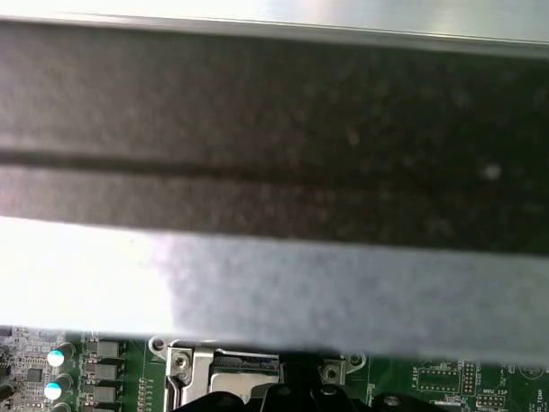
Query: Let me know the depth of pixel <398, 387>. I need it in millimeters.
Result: Around 168 millimeters
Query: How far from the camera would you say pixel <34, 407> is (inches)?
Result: Around 6.5 inches
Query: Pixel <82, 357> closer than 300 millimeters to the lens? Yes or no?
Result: Yes
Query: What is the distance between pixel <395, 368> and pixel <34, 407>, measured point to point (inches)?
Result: Around 6.8 inches
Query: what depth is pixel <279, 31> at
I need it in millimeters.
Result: Around 195 millimeters
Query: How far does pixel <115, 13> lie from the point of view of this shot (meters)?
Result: Around 0.195 meters
